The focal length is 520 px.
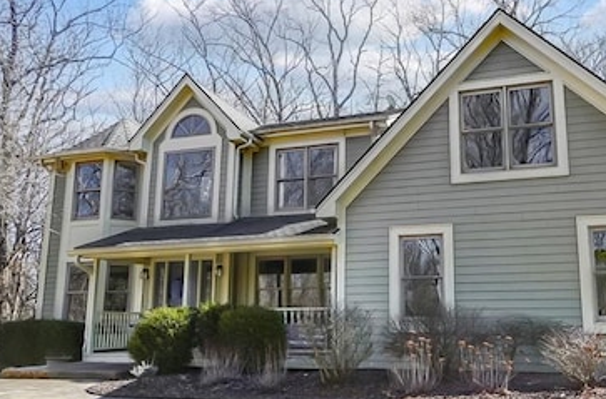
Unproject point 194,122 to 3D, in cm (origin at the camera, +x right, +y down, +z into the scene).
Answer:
(-301, -214, 1567)

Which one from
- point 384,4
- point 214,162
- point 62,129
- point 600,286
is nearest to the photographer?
point 600,286

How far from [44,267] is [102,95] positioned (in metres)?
12.2

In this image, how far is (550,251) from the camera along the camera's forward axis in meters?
9.29

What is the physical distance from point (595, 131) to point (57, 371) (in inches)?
498

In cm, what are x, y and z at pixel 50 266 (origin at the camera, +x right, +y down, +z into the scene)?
(-725, 201, 1618)

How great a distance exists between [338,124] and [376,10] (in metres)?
17.9

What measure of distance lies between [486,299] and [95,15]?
17.0 metres

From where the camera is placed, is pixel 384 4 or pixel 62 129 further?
pixel 384 4

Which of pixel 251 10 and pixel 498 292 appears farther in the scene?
pixel 251 10

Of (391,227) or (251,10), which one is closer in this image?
(391,227)

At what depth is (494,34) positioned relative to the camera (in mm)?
10526

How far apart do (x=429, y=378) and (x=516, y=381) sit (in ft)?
4.97

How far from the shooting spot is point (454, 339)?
28.6 ft

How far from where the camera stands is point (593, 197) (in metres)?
9.20

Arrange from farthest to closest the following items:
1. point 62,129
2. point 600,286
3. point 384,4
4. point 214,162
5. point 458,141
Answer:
point 384,4 → point 62,129 → point 214,162 → point 458,141 → point 600,286

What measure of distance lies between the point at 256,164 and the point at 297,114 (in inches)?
534

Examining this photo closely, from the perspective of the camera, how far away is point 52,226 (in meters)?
16.5

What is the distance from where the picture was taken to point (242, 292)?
14.0m

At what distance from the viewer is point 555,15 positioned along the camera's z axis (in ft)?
79.2

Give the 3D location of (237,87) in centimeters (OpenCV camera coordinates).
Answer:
(-338, -598, 2971)

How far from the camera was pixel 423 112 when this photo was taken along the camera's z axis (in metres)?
10.9

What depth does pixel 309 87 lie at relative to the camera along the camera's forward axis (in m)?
29.2
